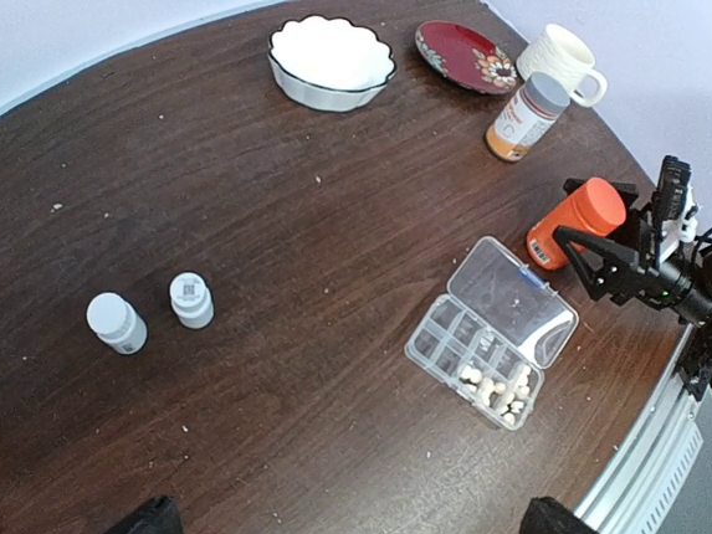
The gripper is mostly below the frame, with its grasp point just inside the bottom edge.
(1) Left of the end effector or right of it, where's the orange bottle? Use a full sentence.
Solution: The side of the gripper that the orange bottle is on is the right.
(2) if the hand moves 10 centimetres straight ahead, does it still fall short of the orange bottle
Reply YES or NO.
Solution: YES
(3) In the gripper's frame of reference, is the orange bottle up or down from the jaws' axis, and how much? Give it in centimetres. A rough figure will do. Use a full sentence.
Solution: The up/down move of the end effector in its own frame that lines it up with the orange bottle is 3 centimetres up.
